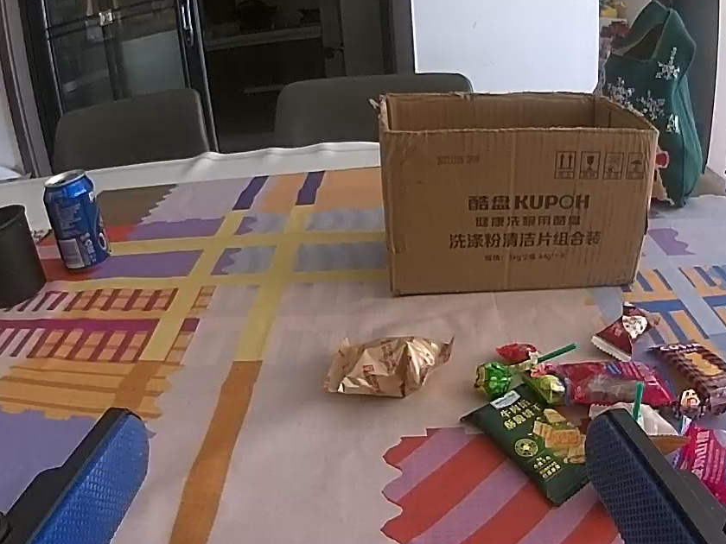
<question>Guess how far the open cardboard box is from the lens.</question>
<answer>It's about 0.422 metres away.</answer>
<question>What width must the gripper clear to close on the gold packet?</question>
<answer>It measures about 0.040 metres.</answer>
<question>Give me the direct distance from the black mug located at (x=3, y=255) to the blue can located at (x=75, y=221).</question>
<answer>Approximately 0.095 metres.</answer>
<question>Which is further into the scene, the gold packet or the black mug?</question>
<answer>It's the black mug.</answer>
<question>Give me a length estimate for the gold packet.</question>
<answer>0.075 metres, roughly.</answer>
